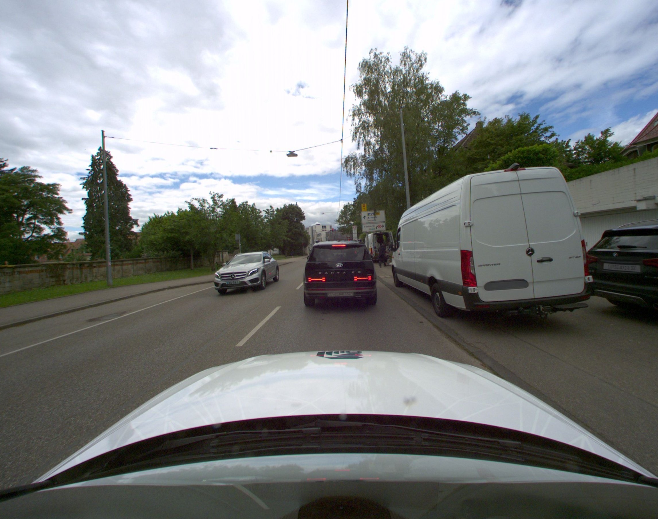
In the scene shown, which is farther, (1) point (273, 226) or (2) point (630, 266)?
(1) point (273, 226)

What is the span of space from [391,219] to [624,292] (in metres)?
20.7

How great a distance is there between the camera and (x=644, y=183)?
798cm

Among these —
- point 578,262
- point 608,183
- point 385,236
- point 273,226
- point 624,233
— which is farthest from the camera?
point 273,226

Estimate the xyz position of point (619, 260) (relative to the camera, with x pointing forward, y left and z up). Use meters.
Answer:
(4.56, -4.91, -0.02)

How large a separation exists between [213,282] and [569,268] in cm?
1648

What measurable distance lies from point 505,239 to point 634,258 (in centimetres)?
209

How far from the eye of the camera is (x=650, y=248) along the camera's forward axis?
4099mm

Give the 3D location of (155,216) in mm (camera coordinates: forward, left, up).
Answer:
(30585, 18889, 4667)

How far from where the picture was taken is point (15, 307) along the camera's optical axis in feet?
33.5

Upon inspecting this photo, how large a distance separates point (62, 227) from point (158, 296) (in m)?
46.9

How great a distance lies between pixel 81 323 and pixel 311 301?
240 inches

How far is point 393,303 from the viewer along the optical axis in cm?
737

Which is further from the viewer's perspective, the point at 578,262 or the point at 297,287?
the point at 297,287

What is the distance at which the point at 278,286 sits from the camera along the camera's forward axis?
1171 centimetres

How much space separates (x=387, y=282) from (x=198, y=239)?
688 inches

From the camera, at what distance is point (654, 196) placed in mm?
7733

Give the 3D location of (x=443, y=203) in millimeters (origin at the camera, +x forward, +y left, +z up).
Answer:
(5116, -2165, 1036)

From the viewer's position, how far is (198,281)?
1676 cm

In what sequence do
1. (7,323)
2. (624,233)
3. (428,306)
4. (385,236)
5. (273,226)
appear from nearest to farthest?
(624,233)
(428,306)
(7,323)
(385,236)
(273,226)

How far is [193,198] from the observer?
2166cm

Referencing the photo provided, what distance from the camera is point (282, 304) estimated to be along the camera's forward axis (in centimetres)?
760
